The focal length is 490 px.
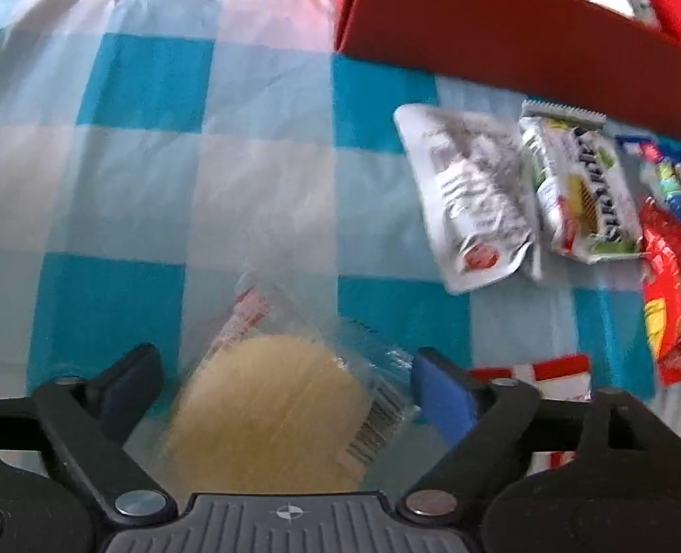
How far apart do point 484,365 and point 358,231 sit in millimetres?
73

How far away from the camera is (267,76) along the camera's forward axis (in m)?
0.205

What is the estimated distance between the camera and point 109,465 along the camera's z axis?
6.8cm

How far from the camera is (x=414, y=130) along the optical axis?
20.4 cm

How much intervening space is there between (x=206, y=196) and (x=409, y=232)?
8.1cm

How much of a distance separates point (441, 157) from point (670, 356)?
5.58 inches

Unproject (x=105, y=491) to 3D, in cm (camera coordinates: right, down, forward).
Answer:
(-3.4, 3.2, 6.2)

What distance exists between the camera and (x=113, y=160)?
17.4cm

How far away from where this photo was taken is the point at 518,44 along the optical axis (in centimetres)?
20.8

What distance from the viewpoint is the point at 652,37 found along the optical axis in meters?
0.193

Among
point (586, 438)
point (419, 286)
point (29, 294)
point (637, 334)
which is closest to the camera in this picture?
point (586, 438)

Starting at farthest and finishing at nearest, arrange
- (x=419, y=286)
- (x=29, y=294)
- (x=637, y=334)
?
(x=637, y=334) → (x=419, y=286) → (x=29, y=294)

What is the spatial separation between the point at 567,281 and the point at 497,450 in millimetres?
155

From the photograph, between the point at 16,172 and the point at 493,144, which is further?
the point at 493,144

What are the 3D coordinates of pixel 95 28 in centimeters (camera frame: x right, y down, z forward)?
(-11.5, -11.8, 19.2)

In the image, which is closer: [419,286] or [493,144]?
[419,286]

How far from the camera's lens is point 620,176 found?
219 millimetres

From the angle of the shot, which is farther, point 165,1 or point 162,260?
point 165,1

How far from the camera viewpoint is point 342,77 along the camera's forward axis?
21.5 centimetres

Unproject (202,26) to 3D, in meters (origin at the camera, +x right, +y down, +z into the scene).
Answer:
(-0.064, -0.120, 0.207)

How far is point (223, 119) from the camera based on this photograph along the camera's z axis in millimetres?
192

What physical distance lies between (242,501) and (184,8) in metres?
0.228

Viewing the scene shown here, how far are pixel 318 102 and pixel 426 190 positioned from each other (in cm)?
6.1
